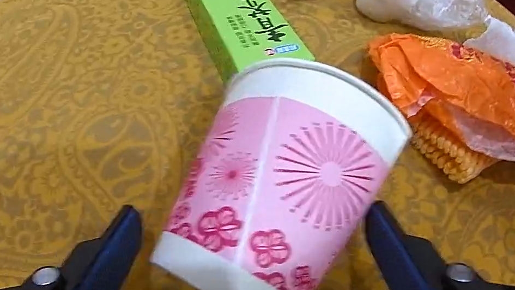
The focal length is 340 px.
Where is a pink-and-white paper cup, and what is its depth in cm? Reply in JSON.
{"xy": [296, 157], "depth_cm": 10.1}
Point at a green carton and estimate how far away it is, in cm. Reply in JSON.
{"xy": [241, 29], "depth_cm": 17.5}
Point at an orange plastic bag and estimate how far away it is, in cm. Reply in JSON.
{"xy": [495, 107], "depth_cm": 13.0}
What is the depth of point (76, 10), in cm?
25.1
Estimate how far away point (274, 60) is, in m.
0.12
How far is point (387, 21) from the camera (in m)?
0.23
